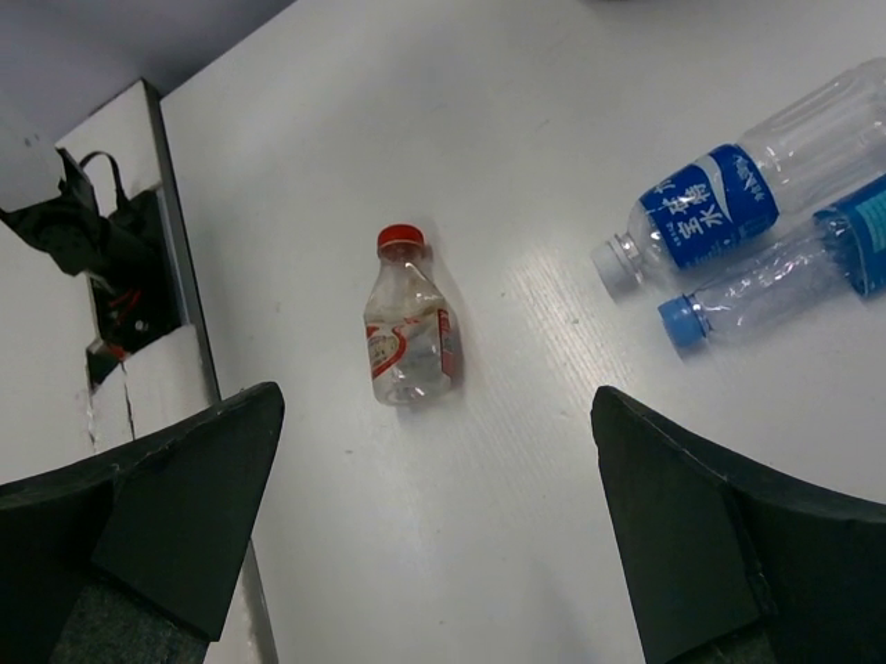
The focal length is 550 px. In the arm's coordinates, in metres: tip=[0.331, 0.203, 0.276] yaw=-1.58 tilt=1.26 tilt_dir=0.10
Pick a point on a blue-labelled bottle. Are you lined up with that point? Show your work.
Blue-labelled bottle: pixel (832, 255)
Spot straight below the gripper: (571, 482)
Offset right in the picture ≈ 0.177 m
Offset up in the picture ≈ 0.129 m
Picture right, in the arm's axes = (cos(yaw), sin(yaw)) = (cos(-1.58), sin(-1.58)) = (-0.009, -1.000)
Picture up, in the arm's axes = (-sin(yaw), cos(yaw)) = (1.000, -0.009)
Move = offset right * picture right + offset up * picture up = 0.177 * (-0.009, -1.000) + 0.129 * (1.000, -0.009) = (0.127, -0.178) m
Goal = tip + move = (0.331, 0.203) + (0.127, -0.178) = (0.458, 0.025) m
Length of the move = sqrt(0.127^2 + (-0.178)^2) = 0.219 m
Lined up (within 0.02 m)? 0.219 >= 0.02, so no
